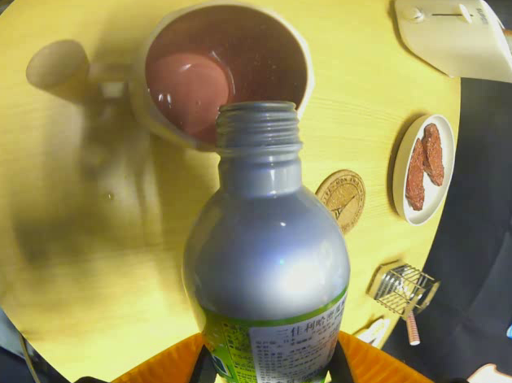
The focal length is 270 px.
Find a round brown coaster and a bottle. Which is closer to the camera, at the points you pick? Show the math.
Round brown coaster: pixel (342, 199), depth: about 30.7 cm
Bottle: pixel (265, 268), depth: about 7.3 cm
Comparison: 7.3 < 30.7
Closer: bottle
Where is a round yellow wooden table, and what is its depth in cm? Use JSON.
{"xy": [72, 252], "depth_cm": 17.5}
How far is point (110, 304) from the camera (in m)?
0.209
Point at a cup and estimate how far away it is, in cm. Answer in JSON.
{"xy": [222, 73], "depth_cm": 17.3}
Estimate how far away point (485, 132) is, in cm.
44.6
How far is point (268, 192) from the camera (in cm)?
8.0
